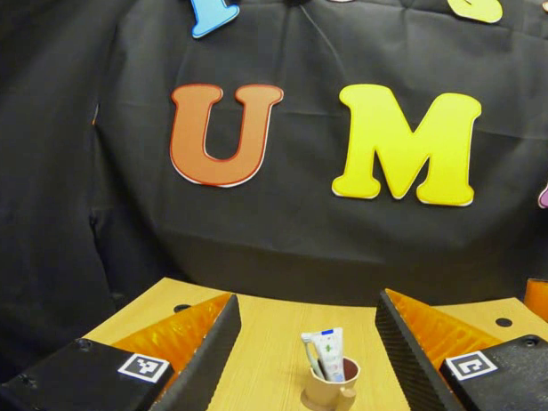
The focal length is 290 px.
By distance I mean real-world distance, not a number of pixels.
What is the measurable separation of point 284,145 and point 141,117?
0.41m

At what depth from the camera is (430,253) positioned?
2.019 ft

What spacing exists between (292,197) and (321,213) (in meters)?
0.08

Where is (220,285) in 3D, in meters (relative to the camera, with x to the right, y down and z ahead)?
(-0.149, 0.243, 0.732)

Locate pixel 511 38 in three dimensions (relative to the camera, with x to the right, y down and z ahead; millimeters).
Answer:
(646, -522, 446)

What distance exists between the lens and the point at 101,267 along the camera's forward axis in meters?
0.78

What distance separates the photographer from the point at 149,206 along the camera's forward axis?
0.73m

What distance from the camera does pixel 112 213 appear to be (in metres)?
0.76

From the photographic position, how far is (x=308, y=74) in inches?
24.22

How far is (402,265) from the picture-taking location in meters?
0.64

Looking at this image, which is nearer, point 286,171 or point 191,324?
point 191,324

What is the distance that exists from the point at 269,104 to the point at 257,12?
32.3 centimetres

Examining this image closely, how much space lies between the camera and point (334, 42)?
1.895 ft

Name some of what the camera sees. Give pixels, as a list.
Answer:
- round coaster (310, 405)

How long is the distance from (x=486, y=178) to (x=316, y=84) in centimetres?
49.6

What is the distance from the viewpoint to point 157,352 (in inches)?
3.59

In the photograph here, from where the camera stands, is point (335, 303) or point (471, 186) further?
point (335, 303)
